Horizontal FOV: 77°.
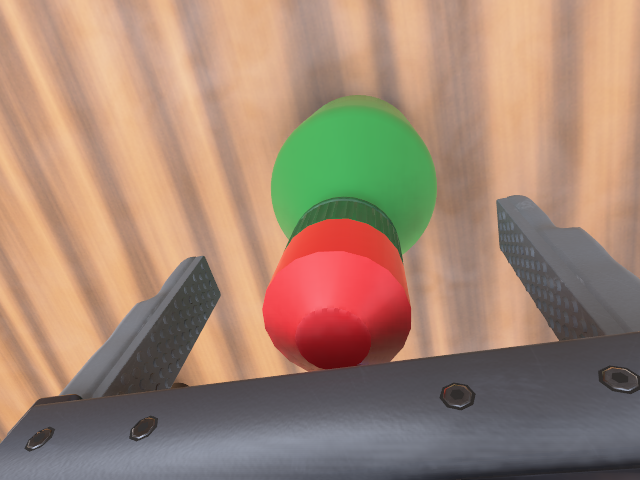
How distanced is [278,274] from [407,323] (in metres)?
0.030

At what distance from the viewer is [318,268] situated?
8.5 cm

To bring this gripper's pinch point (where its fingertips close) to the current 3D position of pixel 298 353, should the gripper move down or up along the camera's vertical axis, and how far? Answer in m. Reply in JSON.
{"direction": "down", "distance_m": 0.020}

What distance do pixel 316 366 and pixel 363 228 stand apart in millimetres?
35

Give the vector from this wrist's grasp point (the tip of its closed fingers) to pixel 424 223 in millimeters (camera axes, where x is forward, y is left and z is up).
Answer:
(15, -34, 11)

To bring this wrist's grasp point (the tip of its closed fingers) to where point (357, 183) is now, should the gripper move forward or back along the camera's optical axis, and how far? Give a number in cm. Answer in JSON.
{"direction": "back", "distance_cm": 2.1}

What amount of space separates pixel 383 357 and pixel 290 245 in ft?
0.114

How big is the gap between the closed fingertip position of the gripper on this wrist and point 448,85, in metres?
0.139

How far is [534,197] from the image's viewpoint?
0.254m

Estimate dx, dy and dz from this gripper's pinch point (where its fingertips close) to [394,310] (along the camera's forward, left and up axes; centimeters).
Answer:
(-7.0, -0.6, -1.1)

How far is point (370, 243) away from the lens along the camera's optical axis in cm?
9.3

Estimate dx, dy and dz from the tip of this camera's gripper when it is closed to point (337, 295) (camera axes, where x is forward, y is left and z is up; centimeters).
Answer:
(-7.3, 0.6, -0.7)

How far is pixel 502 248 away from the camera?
142mm

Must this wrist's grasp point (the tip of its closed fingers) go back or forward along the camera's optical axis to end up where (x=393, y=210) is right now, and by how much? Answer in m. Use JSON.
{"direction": "back", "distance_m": 0.018}

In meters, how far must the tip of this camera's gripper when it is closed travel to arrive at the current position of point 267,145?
0.130

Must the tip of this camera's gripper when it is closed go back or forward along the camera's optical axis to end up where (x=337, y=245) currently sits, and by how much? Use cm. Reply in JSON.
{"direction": "back", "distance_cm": 6.8}

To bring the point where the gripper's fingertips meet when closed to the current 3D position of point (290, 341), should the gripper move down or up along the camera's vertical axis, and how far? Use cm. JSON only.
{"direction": "down", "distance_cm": 1.8}

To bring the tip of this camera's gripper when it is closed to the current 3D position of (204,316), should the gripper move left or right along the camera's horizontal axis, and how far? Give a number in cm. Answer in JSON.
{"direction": "left", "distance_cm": 5.3}

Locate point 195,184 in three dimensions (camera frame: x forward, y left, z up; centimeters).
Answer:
(27.6, 8.5, 3.8)

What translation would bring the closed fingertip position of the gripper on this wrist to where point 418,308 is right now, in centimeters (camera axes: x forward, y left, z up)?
(13.8, -6.2, -4.5)
